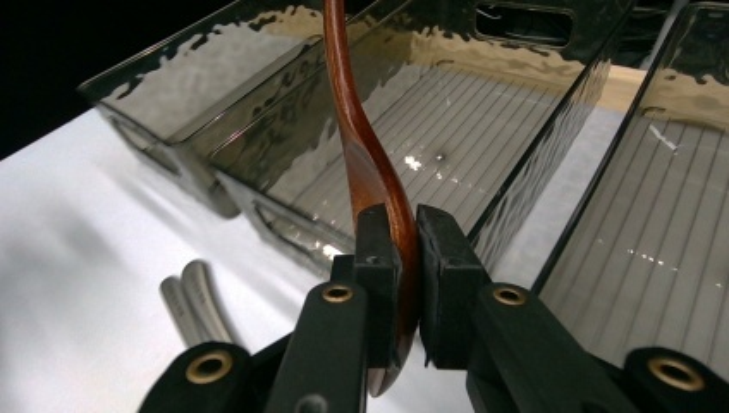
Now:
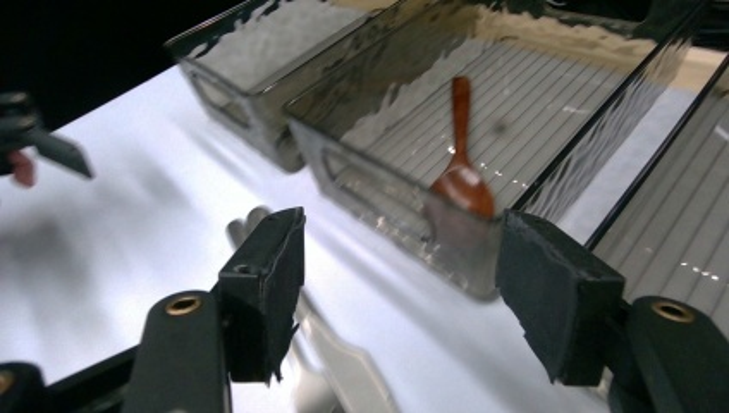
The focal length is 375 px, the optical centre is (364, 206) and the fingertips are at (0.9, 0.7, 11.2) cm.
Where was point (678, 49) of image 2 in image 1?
[600, 74]
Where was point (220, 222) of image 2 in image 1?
[154, 280]
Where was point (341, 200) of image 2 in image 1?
[281, 247]
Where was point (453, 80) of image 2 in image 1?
[393, 107]
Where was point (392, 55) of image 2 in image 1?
[326, 90]
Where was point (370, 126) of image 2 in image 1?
[309, 163]
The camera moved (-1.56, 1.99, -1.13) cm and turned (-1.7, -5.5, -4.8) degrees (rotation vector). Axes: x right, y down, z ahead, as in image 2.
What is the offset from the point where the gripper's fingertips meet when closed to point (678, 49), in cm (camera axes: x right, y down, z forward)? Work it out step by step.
In image 1: (600, 74)
Lens distortion: small
With the camera's turn undone = (600, 74) rotated by (1.7, 5.5, 4.8) degrees = (669, 75)
Shift in y = 75 - 49 = 26 px
Pixels from centre = 75 - 206 = -131 px
Depth = (focal length · move down - pixels from centre · move ahead) / shift = (375 · 1.99 - (-131) · (-1.13)) / 26 = (746.25 - 148.03) / 26 = 598.22 / 26 = 23.0 cm
Right of the camera ≈ 19.5 cm
Down from the camera ≈ -9.8 cm
From the fingertips = (right, down, depth) - fingertips = (19.5, -9.8, 23.0) - (0.9, 0.7, 11.2) = (18.6, -10.5, 11.8) cm
If I closed now, would that point be between the fingertips? no
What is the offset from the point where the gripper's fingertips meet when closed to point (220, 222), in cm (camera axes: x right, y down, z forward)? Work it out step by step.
In image 1: (154, 280)
Lens distortion: small
With the camera's turn undone = (154, 280) rotated by (1.7, 5.5, 4.8) degrees = (195, 250)
Shift in y = 250 - 222 = 28 px
Pixels from centre = 250 - 206 = 44 px
Depth = (focal length · move down - pixels from centre · move ahead) / shift = (375 · 1.99 - 44 · (-1.13)) / 28 = (746.25 - (-49.72)) / 28 = 795.97 / 28 = 28.4 cm
Right of the camera = (x - centre x) · depth / focal length = (220 - 364) · 28.4 / 375 = -10.9 cm
Down from the camera = (y - centre y) · depth / focal length = (222 - 206) · 28.4 / 375 = 1.2 cm
From the fingertips = (right, down, depth) - fingertips = (-10.9, 1.2, 28.4) - (0.9, 0.7, 11.2) = (-11.8, 0.5, 17.2) cm
If I closed now, would that point be between the fingertips? no
